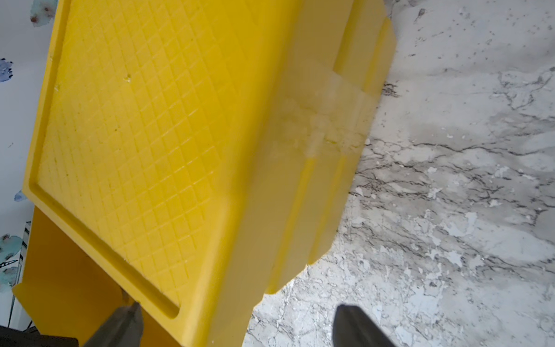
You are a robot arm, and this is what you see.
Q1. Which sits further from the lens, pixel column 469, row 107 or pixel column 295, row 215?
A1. Pixel column 469, row 107

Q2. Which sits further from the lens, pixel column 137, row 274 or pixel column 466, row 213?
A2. Pixel column 466, row 213

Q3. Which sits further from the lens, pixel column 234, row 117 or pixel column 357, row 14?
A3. Pixel column 357, row 14

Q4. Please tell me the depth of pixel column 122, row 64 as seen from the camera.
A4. 16.6 cm

